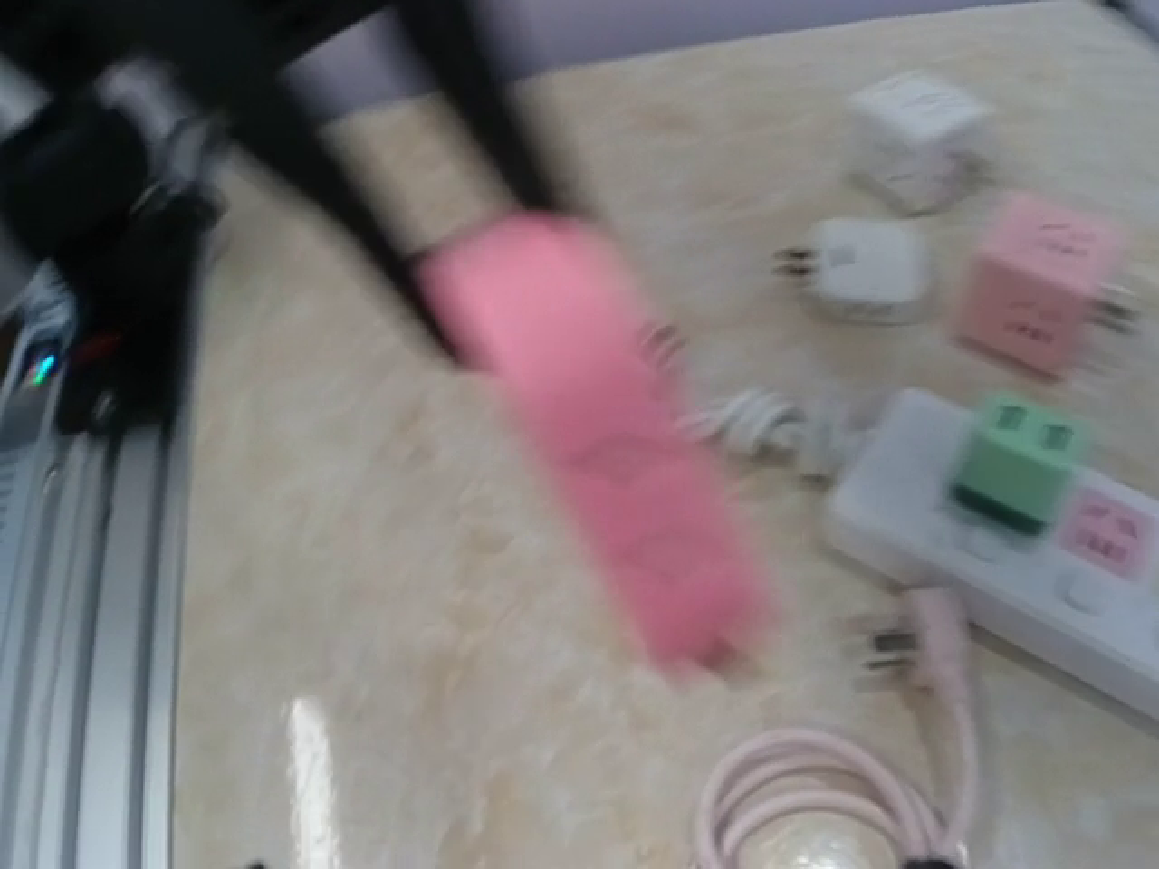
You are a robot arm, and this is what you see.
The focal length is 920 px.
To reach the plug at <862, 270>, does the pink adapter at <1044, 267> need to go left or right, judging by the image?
left
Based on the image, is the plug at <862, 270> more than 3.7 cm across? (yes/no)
yes
